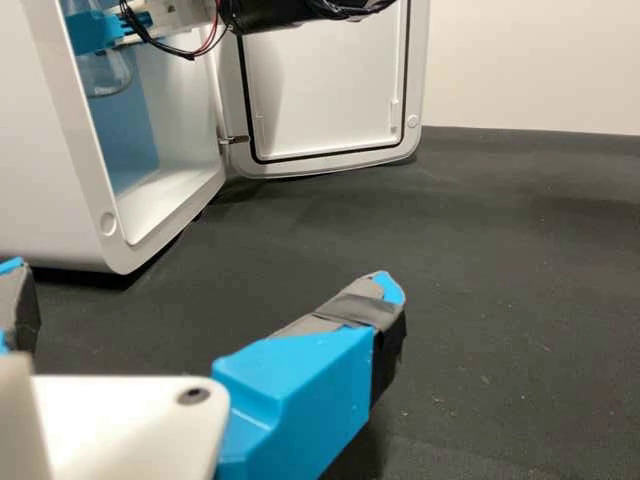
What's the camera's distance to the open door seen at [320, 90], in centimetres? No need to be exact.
~57 centimetres

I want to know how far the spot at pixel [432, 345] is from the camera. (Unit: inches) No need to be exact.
~12 inches

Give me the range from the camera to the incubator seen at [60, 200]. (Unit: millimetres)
~327 millimetres

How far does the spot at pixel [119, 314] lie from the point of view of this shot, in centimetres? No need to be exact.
~35 centimetres

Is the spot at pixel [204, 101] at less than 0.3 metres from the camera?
nope

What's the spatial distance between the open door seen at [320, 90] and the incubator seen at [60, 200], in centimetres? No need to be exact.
~35 centimetres

